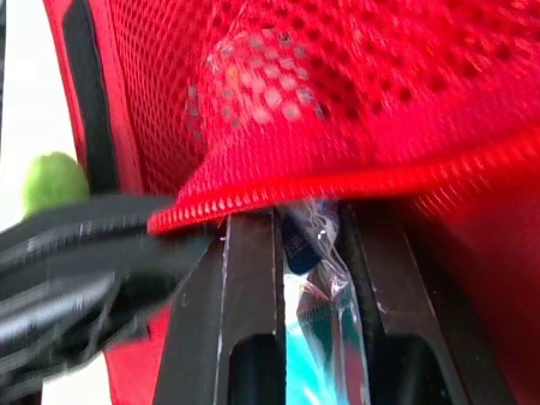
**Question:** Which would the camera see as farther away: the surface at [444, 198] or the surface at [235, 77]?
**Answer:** the surface at [235, 77]

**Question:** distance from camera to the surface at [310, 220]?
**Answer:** around 78 millimetres

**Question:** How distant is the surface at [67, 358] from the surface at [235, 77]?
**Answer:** around 69 millimetres

